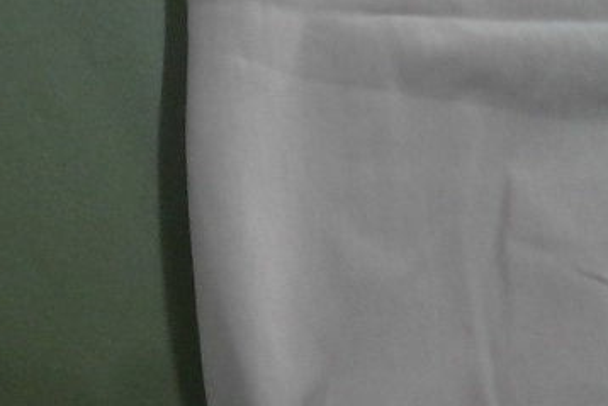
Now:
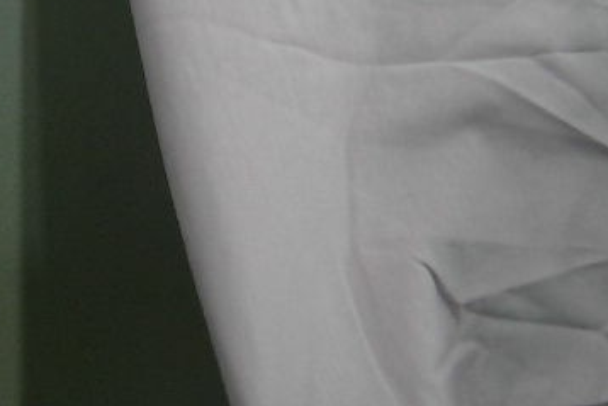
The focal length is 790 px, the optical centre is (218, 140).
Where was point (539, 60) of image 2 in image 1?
out of view
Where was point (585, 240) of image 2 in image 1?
out of view
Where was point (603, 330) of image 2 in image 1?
out of view
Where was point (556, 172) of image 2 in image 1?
out of view
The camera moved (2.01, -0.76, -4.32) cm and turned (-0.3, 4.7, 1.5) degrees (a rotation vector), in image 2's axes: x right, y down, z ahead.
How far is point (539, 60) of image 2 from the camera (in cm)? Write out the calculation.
In image 1: out of view, so can't triangulate
Estimated depth ≈ 24.6 cm
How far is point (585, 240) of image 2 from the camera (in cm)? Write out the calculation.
In image 1: out of view, so can't triangulate
Estimated depth ≈ 24.4 cm
